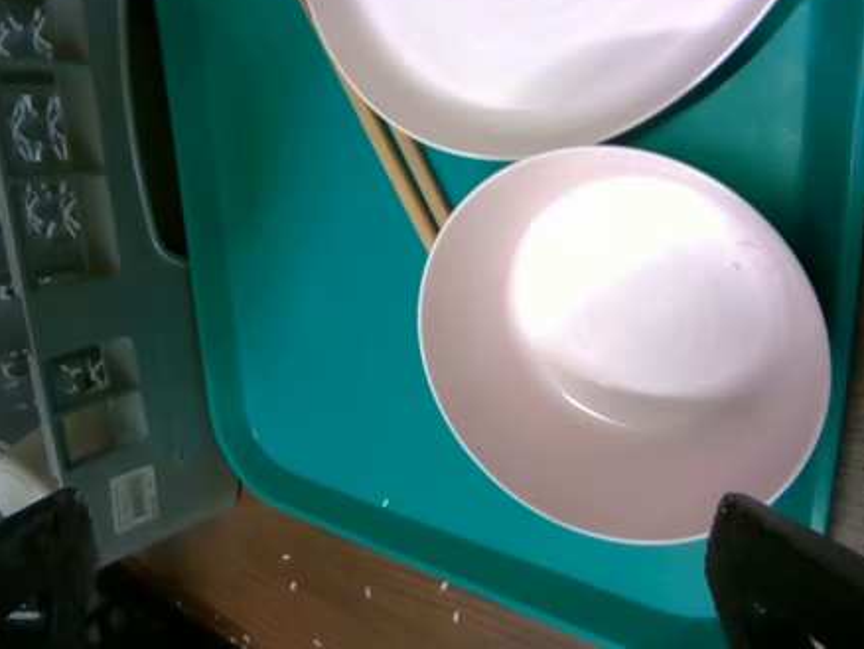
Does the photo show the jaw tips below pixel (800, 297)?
Yes.
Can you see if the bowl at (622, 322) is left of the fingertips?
no
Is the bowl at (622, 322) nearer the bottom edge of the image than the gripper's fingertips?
No.
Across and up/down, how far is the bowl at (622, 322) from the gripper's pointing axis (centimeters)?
It's 7.7 cm to the right and 3.1 cm down in the gripper's frame.
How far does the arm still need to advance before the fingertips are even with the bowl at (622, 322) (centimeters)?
I'd say 12.7 cm.
